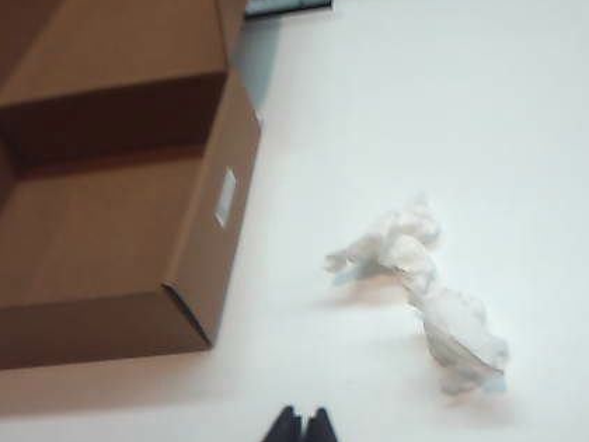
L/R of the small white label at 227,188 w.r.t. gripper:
left
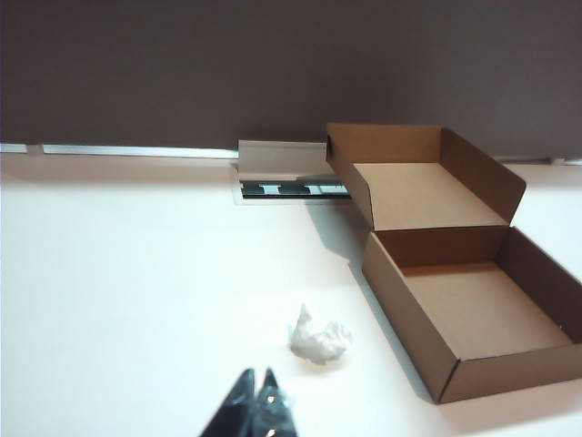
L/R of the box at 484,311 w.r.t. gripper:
right
